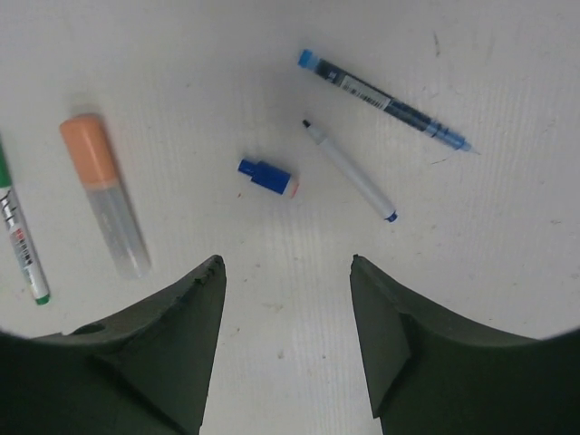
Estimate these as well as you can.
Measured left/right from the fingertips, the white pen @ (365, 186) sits 5.0 centimetres right.
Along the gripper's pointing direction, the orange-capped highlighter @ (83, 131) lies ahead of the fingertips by 9.9 centimetres.
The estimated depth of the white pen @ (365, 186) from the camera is 23.1 centimetres.
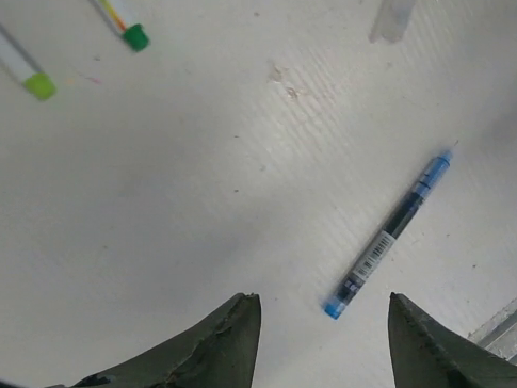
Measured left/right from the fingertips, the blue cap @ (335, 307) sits 0.7 centimetres right.
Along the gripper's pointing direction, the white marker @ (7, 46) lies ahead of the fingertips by 9.4 centimetres.
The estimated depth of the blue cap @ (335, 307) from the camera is 24.2 centimetres.
